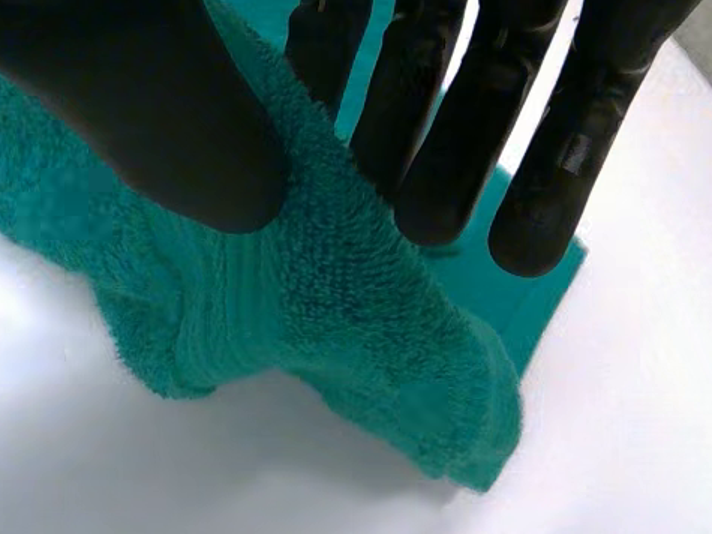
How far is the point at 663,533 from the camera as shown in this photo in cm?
30.4

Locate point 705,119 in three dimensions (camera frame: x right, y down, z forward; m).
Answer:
(0.333, -0.141, 0.562)

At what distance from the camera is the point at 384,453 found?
10.10 inches

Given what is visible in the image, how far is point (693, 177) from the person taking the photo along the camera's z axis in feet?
1.662

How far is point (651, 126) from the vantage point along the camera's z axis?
513 millimetres

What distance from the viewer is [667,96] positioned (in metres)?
0.550

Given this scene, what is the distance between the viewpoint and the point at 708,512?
0.324 meters

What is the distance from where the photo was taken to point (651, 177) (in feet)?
1.568

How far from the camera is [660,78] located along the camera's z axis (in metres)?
0.557

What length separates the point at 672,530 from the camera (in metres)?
0.308
